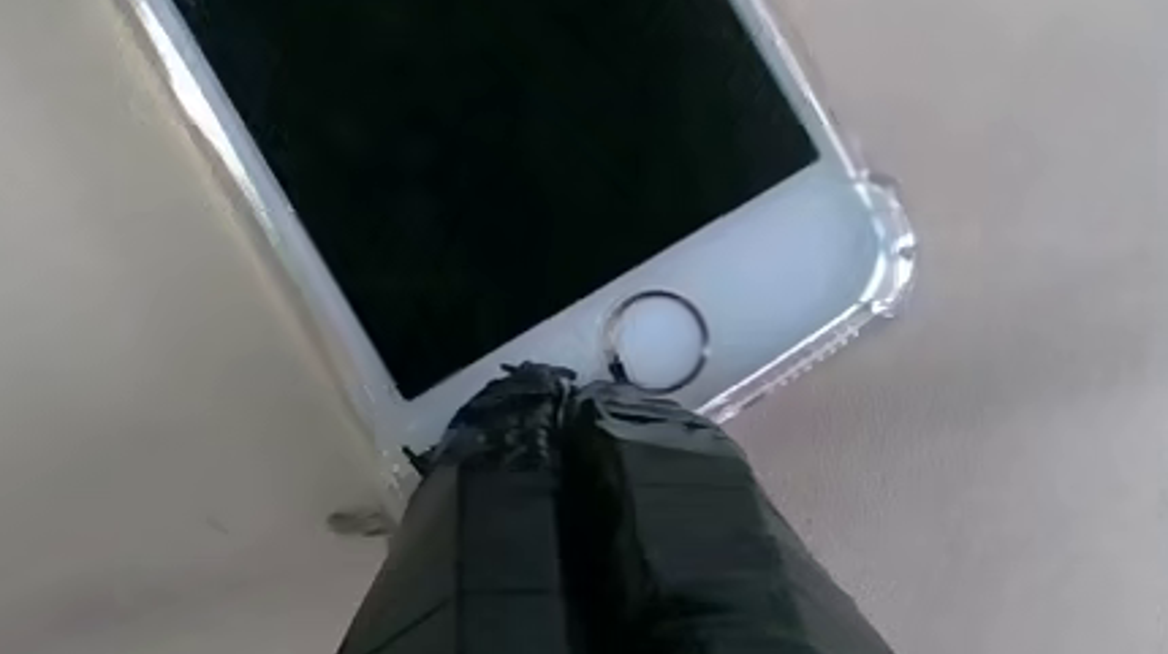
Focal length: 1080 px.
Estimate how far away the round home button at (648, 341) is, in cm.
11.5
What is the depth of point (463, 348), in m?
0.103
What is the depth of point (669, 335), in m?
0.107
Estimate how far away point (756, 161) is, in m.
0.109
